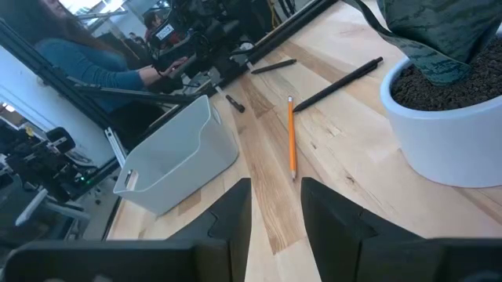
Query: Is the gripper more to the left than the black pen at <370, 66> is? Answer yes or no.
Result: Yes.
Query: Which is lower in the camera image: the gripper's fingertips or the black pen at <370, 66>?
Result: The gripper's fingertips.
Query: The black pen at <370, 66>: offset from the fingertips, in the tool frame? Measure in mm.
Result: 156 mm right / 30 mm up / 282 mm forward.
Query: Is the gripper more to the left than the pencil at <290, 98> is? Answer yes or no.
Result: Yes.
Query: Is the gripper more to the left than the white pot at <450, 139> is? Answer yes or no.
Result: Yes.
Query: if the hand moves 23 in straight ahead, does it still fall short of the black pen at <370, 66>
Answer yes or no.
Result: No.
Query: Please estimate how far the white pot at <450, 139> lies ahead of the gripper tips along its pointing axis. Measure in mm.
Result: About 59 mm.
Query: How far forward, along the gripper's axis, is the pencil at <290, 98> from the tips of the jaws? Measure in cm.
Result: About 34.0 cm.
